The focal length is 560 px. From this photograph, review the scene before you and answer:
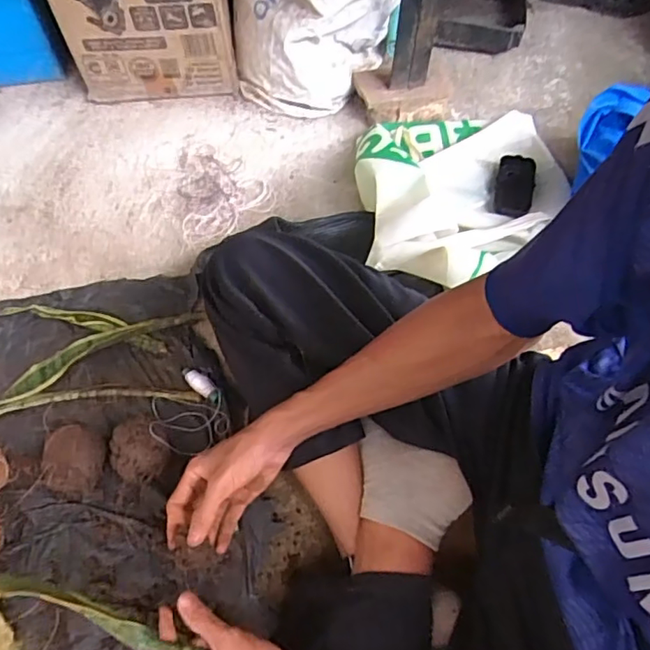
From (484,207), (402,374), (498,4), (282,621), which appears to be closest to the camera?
(402,374)

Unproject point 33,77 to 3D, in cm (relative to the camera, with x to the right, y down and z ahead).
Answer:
(-48.9, -41.6, 94.4)

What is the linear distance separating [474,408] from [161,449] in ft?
1.114

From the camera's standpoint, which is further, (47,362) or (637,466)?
(47,362)

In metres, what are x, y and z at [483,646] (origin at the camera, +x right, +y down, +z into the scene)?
(0.137, 0.278, 0.483)

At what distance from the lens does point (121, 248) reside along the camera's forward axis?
2.591 feet

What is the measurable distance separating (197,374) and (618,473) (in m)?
0.473

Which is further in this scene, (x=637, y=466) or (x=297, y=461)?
(x=297, y=461)

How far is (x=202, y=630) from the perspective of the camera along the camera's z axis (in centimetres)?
46.3

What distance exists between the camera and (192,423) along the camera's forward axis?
0.657m

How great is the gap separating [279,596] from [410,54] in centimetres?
72.2

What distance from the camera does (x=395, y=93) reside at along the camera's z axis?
0.847 metres

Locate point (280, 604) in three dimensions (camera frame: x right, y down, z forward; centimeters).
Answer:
(-4.5, 28.1, 56.9)

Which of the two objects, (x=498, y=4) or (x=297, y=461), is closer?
(x=297, y=461)

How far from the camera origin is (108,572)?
597mm

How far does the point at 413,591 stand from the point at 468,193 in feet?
1.768

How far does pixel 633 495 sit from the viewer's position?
0.343 m

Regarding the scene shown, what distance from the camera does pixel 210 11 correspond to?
2.630 ft

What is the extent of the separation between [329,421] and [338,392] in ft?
0.115

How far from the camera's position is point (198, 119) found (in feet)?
2.960

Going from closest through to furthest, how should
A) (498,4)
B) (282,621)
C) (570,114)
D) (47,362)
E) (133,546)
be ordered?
(282,621) → (133,546) → (47,362) → (570,114) → (498,4)

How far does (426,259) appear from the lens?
65.7cm

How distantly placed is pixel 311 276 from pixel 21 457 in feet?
1.307
